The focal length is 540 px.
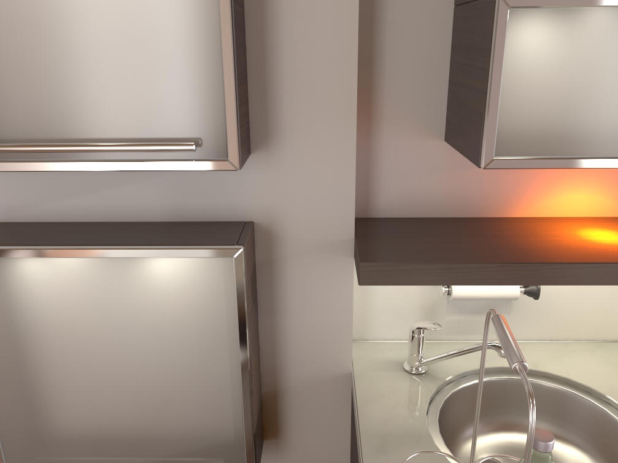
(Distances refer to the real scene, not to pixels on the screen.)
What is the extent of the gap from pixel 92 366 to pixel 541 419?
106 cm

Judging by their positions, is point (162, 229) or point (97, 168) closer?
point (97, 168)

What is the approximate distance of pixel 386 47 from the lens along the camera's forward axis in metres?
1.23

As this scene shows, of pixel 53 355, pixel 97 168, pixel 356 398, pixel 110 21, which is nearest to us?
pixel 110 21

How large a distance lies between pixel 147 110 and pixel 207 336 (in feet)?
1.54

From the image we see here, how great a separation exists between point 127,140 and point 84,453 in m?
0.73

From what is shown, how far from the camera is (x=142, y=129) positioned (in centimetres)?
100

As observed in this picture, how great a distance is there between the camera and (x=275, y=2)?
1.07m

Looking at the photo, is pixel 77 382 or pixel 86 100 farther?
pixel 77 382

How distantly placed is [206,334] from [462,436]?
2.21 ft

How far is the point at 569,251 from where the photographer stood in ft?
3.71

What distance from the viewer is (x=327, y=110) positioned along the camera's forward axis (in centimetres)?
113

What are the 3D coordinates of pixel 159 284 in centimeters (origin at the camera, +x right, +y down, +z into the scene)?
(-30, 11, 110)

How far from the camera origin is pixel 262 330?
1307mm

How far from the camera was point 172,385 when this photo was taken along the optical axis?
1.17m

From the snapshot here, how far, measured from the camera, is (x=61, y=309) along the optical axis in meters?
1.12

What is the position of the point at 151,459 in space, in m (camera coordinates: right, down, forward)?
(-0.36, 0.52, 1.24)

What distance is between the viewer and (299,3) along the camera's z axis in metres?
1.07

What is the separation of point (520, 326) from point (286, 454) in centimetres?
71

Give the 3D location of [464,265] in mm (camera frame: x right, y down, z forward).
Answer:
(310, 67, 1081)

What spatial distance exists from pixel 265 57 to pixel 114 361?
710 mm

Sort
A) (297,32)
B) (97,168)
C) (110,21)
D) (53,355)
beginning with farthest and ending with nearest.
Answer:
(53,355)
(297,32)
(97,168)
(110,21)

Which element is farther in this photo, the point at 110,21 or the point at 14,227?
the point at 14,227
